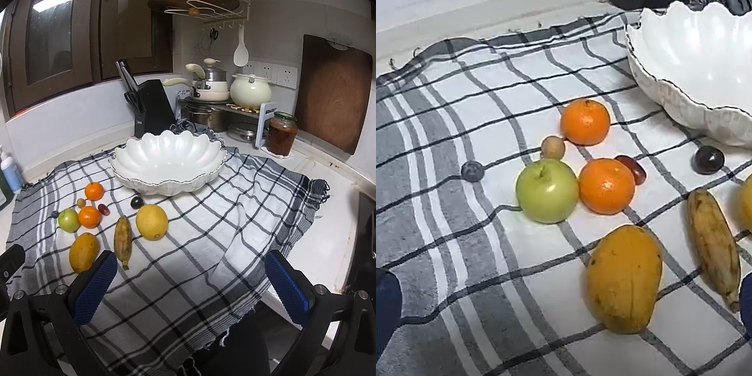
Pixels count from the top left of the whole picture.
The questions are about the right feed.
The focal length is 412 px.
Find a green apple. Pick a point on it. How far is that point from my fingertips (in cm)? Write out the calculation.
Where the fingertips would meet: at (569, 262), depth ≈ 13.1 cm
Green apple: at (547, 190), depth ≈ 30.3 cm
Ahead = object depth - fingertip depth = 30.3 - 13.1 = 17.2 cm
Right of the fingertips ≈ -1.7 cm
Down from the fingertips ≈ -0.8 cm
Distance = √(ahead² + right² + down²) = √(17.2² + (-1.7)² + (-0.8)²) = 17.3 cm
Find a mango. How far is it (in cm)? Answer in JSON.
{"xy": [624, 279], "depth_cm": 25.0}
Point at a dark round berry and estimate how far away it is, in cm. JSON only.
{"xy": [472, 170], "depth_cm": 35.8}
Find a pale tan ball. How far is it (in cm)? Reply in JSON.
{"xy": [552, 147], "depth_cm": 37.4}
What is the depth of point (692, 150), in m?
0.393
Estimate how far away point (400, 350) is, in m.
0.235
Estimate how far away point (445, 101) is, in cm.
46.4
